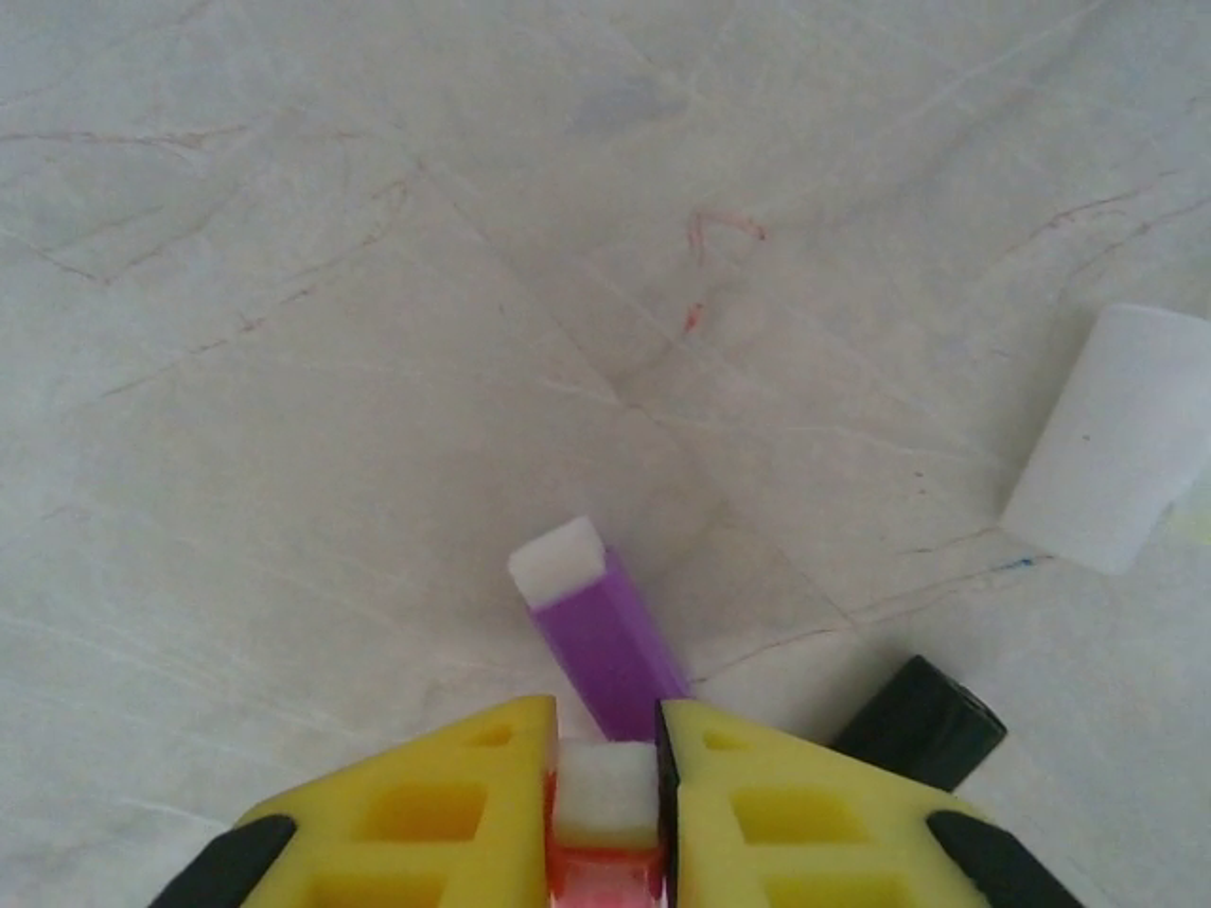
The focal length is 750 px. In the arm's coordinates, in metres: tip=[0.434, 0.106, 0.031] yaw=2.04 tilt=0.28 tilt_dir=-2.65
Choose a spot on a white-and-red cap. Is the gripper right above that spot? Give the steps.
White-and-red cap: pixel (606, 793)
Spot straight below the gripper: (608, 736)
Error right in the image ≈ 0.000 m
Error up in the image ≈ 0.004 m
Image right, in the arm's axes = (cos(yaw), sin(yaw)) = (cos(2.04), sin(2.04)) = (-0.452, 0.892)
Image up, in the arm's axes = (-sin(yaw), cos(yaw)) = (-0.892, -0.452)
Move = error right × image right + error up × image up = 0.000 × (-0.452, 0.892) + 0.004 × (-0.892, -0.452) = (-0.004, -0.002) m
Goal = tip + move = (0.434, 0.106) + (-0.004, -0.002) = (0.430, 0.104) m
Length of the move = √((-0.004)² + (-0.002)²) = 0.004 m
Lined up (within 0.02 m)? 0.004 < 0.02, so yes
